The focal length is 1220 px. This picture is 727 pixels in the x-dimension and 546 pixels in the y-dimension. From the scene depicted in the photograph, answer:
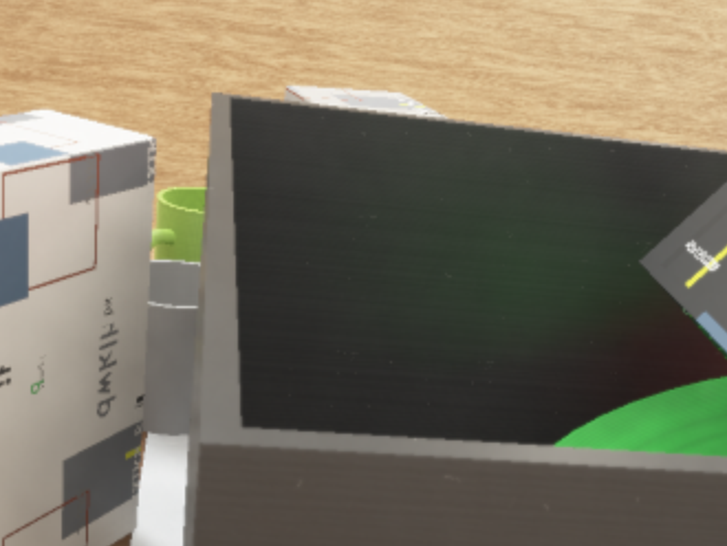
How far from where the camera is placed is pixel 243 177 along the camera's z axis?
641mm

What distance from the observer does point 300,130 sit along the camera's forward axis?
2.090ft

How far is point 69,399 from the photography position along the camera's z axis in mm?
564

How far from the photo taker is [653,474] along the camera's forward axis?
0.272 metres

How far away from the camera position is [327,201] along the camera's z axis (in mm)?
650

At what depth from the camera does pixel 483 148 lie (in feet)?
2.131
